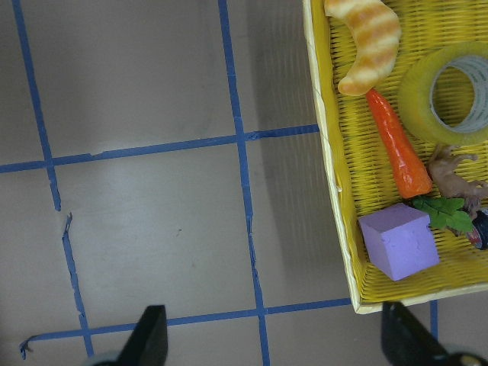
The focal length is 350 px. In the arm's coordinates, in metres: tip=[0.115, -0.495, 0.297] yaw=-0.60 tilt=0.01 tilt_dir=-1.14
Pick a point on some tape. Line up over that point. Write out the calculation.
Tape: at (468, 56)
Where the gripper would land: (254, 203)
Gap right in the picture ≈ 0.228 m
Gap up in the picture ≈ 0.163 m
Picture right, in the arm's axes = (cos(yaw), sin(yaw)) = (cos(-0.60), sin(-0.60)) = (0.825, -0.565)
Picture up, in the arm's axes = (-sin(yaw), cos(yaw)) = (0.565, 0.825)
Move = gap right · picture right + gap up · picture up = 0.228 · (0.825, -0.565) + 0.163 · (0.565, 0.825) = (0.280, 0.006) m
New position = tip + move = (0.115, -0.495) + (0.280, 0.006) = (0.395, -0.489) m
Length of the move = √(0.280² + 0.006²) = 0.280 m
Lined up to begin with (within 0.02 m)? 0.280 ≥ 0.02, so no
